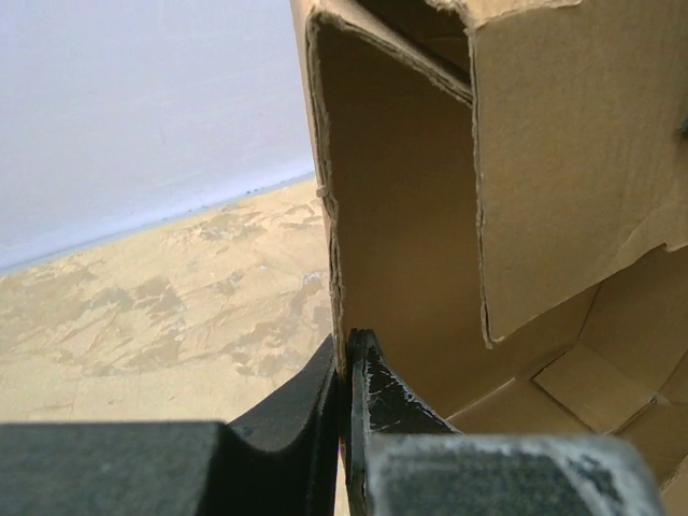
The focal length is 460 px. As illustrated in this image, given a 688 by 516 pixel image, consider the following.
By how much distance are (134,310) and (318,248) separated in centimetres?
16.3

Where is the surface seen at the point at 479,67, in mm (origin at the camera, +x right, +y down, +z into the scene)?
(20, -28, 65)

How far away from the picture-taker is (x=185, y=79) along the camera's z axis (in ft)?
1.45

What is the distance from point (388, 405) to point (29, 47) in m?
0.45

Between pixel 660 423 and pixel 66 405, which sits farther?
pixel 66 405

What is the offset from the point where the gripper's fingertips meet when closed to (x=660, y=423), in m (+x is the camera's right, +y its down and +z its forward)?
(0.195, 0.078, 0.123)

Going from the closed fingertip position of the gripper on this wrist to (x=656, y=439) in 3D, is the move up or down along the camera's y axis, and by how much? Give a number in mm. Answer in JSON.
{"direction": "down", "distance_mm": 85}

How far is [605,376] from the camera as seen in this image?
0.29 m

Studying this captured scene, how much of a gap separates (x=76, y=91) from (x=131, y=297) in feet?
0.61

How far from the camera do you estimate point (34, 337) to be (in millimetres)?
390

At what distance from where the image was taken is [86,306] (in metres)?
0.41

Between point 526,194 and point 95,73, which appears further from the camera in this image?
point 95,73

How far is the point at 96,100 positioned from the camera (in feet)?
1.41

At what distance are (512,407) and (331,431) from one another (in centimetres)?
22.7

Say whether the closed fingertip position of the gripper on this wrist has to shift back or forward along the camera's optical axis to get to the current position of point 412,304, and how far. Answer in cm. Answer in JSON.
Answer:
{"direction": "forward", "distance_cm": 3.8}

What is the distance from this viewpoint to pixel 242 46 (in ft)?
1.46

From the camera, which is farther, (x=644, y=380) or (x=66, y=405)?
(x=66, y=405)

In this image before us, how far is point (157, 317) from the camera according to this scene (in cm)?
38.9

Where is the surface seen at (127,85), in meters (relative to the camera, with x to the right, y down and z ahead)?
(-0.194, -0.156, 0.430)

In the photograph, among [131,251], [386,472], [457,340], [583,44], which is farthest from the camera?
[131,251]

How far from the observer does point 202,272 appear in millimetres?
421

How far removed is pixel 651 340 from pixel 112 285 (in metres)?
0.43

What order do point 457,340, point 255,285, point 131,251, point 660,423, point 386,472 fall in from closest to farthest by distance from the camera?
1. point 386,472
2. point 457,340
3. point 660,423
4. point 255,285
5. point 131,251

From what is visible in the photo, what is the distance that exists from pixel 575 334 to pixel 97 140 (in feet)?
1.47

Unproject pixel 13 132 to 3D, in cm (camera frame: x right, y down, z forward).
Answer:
(-28.6, -10.9, 42.0)

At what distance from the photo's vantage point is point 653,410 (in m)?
0.28

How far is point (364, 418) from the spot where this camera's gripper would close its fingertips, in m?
0.07
